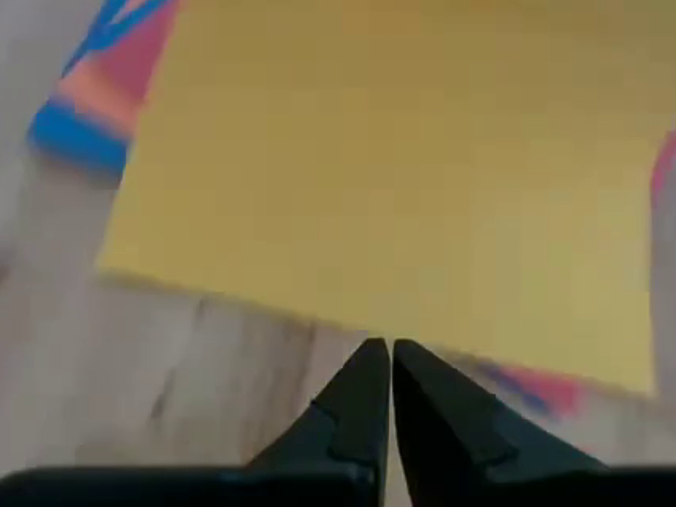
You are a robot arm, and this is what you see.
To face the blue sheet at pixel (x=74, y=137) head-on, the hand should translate 141 millimetres to the left and 35 millimetres up.
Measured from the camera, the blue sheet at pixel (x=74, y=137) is 245 millimetres away.
